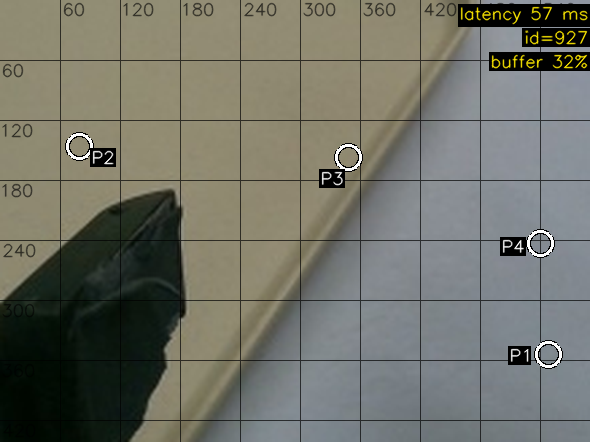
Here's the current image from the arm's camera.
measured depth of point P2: 195mm
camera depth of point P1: 156mm
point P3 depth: 187mm
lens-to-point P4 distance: 172mm
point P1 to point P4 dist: 34mm
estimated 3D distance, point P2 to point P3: 87mm
